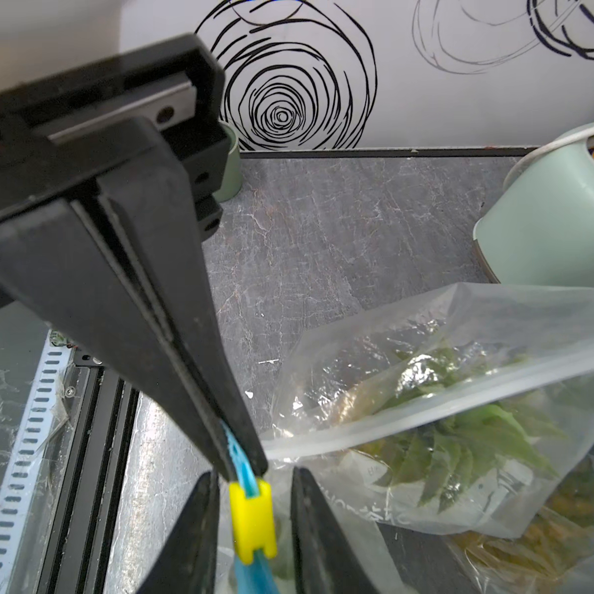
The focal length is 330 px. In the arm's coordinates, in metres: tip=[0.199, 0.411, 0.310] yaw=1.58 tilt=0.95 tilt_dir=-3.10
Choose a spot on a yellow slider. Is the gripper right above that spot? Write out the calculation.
Yellow slider: at (252, 520)
Going straight down, the gripper lands at: (256, 484)
Offset right in the picture: about 0.000 m
Offset up in the picture: about -0.007 m
Picture right, in the arm's axes = (cos(yaw), sin(yaw)) = (cos(1.58), sin(1.58)) = (-0.009, 1.000)
Picture up, in the arm's axes = (-sin(yaw), cos(yaw)) = (-1.000, -0.009)
Move = offset right * picture right + offset up * picture up = 0.000 * (-0.009, 1.000) + (-0.007) * (-1.000, -0.009) = (0.007, 0.000) m
New position = tip + move = (0.199, 0.411) + (0.007, 0.000) = (0.206, 0.411) m
Distance to move = sqrt(0.007^2 + 0.000^2) = 0.007 m
Lined up (within 0.02 m)? 0.007 < 0.02, so yes
